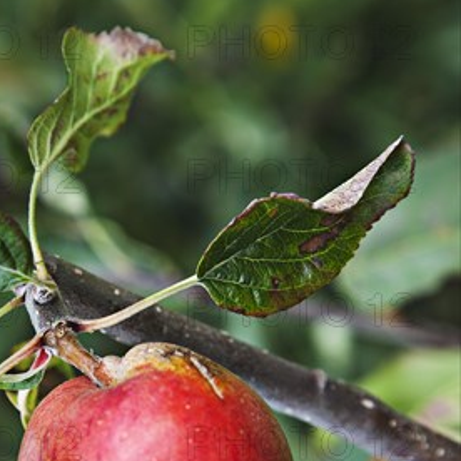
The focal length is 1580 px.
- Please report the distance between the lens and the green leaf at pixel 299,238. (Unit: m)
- 0.396 metres.
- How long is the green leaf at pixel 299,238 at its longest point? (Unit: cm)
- 6.0 centimetres.
